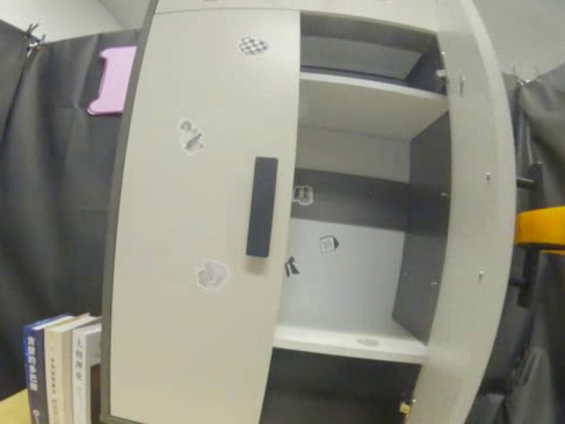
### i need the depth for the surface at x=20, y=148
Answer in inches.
41.2

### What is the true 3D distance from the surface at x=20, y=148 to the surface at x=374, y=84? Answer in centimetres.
113.7

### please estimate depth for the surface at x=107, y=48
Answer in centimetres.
119.5

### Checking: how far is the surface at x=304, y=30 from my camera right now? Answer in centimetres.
66.3

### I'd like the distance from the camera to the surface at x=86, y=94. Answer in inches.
45.1

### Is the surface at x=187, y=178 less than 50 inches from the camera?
yes

